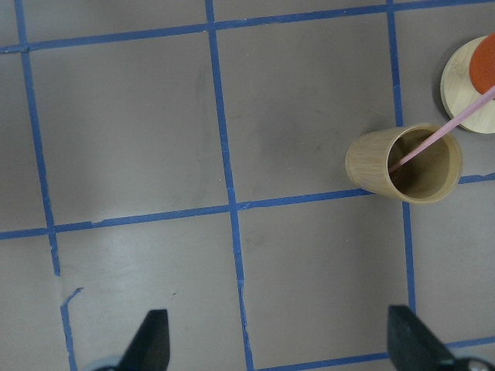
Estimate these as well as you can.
How far apart are the fingertips and the cup, in centimetres? A rough figure will do. Answer: 32
